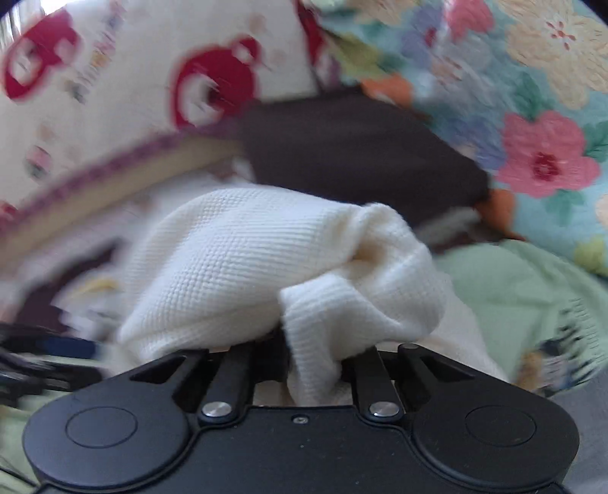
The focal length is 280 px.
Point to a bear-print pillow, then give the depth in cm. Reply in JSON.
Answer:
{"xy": [132, 76], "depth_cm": 40.4}

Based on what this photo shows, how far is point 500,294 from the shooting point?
21.0 cm

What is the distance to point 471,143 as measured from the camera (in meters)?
0.372

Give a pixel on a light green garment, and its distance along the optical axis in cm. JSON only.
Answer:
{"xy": [512, 288], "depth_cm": 21.2}

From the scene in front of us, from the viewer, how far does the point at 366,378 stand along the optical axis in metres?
0.070

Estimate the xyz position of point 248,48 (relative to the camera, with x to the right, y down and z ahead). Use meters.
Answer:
(-0.110, -0.450, 0.460)

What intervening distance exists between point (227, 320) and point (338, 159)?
0.774 ft

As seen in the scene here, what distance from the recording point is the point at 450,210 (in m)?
0.254

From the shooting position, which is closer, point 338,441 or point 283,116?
point 338,441

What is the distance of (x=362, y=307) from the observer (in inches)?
3.08

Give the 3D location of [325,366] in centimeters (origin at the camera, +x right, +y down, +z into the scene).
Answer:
(0.7, 3.0, 7.9)

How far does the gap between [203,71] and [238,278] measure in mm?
578

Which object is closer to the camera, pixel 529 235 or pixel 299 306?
pixel 299 306

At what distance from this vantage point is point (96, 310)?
31.4cm

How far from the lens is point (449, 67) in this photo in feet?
1.010

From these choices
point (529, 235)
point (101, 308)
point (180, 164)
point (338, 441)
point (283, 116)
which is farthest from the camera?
point (180, 164)

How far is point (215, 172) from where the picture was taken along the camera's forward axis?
1.858 ft

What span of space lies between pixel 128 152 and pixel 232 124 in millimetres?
239

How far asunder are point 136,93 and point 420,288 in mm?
621
